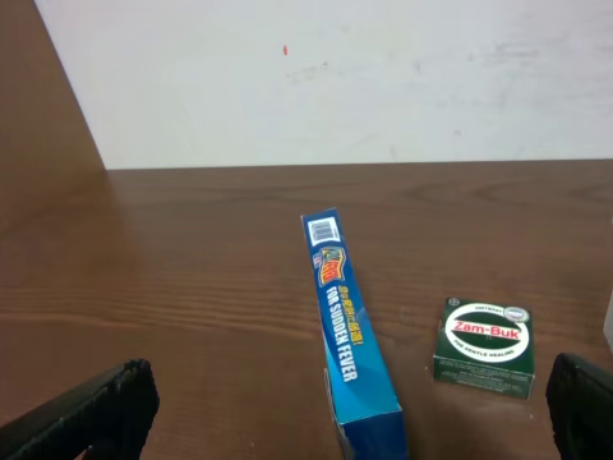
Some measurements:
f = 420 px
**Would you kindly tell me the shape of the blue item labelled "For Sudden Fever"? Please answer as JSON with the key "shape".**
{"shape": "long, narrow rectangular box"}

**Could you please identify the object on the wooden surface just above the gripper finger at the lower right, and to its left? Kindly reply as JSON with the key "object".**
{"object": "green Zam-Buk ointment box"}

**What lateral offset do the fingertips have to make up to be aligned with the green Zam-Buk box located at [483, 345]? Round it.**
4 inches to the right

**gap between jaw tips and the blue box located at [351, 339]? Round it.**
4 inches

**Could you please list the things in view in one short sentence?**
A long blue box, a small green Zam-Buk box, part of a white object at the right edge, and two black gripper fingers are in view on and above a brown wooden surface.

